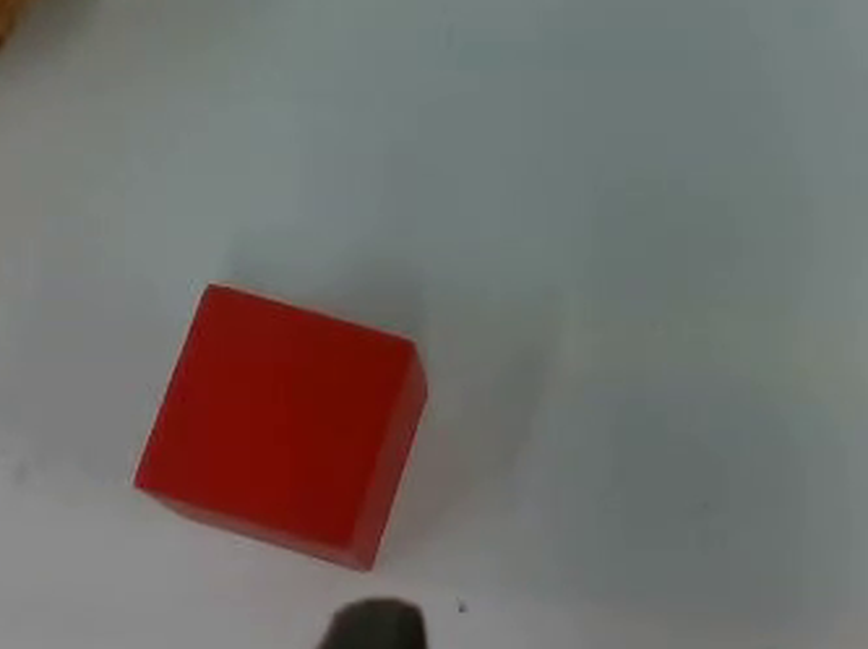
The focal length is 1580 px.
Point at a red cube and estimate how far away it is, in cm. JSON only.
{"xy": [288, 418], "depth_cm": 34.6}
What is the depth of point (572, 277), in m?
0.406
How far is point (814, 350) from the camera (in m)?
0.400
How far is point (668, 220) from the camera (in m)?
0.411
